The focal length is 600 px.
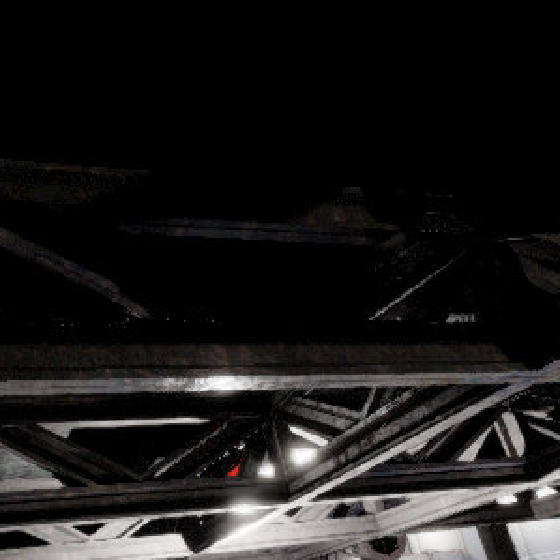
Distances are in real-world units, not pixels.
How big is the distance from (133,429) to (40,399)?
3.60 feet

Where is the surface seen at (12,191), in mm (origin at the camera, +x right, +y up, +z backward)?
(-882, 292, -1873)

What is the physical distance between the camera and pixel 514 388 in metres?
2.48

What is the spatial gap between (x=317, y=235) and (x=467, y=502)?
382 centimetres

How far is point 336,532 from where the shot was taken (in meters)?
6.04

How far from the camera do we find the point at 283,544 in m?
5.69

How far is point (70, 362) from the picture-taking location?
5.36 feet

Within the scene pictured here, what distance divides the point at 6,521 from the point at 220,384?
6.65ft

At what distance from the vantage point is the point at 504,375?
232cm

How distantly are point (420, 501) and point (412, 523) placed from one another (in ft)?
0.84

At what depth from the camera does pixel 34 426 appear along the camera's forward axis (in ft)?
11.0

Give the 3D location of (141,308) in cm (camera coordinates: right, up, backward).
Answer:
(-45, -9, -186)

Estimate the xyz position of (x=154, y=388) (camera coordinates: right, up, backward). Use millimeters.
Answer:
(-379, -329, -1742)

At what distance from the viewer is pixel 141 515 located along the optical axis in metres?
3.34

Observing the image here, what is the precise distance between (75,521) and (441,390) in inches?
81.3

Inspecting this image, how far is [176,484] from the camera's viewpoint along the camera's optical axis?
354 cm

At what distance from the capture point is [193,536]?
17.5 feet
